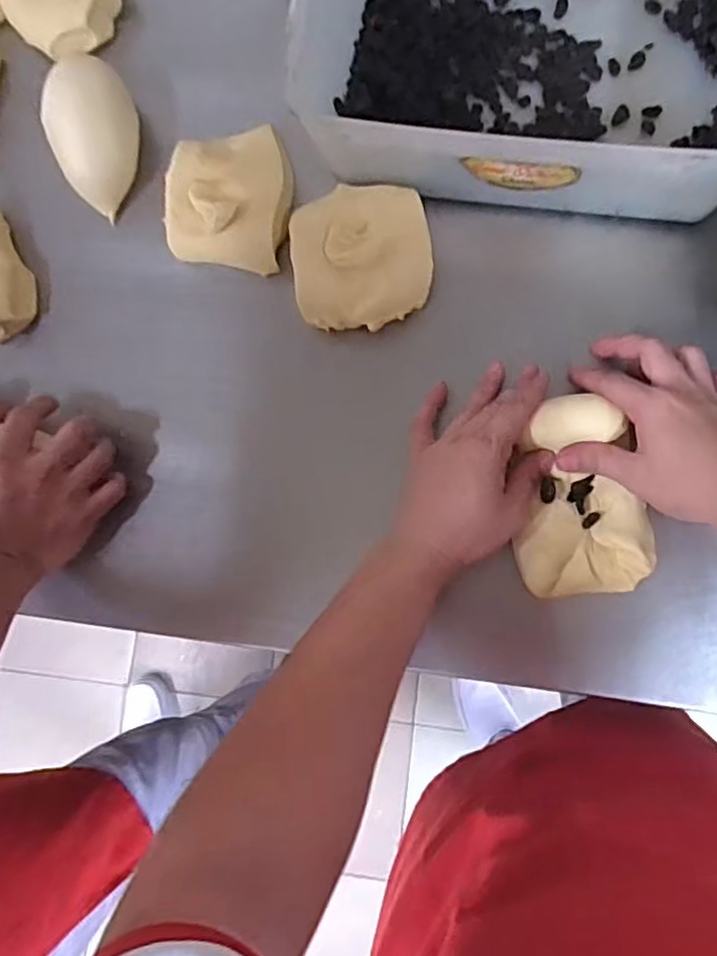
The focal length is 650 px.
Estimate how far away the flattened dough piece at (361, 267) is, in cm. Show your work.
Endpoints: (370, 185), (370, 332)
Physical size ~ 11.6 cm
Size in pixels = 332 - 185 = 147 px
Depth = focal length * physical size / size in pixels = 650 * 11.6 / 147 = 51.3 cm
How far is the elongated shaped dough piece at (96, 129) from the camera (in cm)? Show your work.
Endpoints: (52, 65), (117, 216)
Physical size ~ 13.8 cm
Size in pixels = sqrt((117 - 52)**2 + (216 - 65)**2) = 164 px
Depth = focal length * physical size / size in pixels = 650 * 13.8 / 164 = 54.7 cm
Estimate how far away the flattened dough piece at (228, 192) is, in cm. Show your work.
Endpoints: (262, 124), (261, 276)
Physical size ~ 12.6 cm
Size in pixels = sqrt((262 - 261)**2 + (276 - 124)**2) = 152 px
Depth = focal length * physical size / size in pixels = 650 * 12.6 / 152 = 53.9 cm
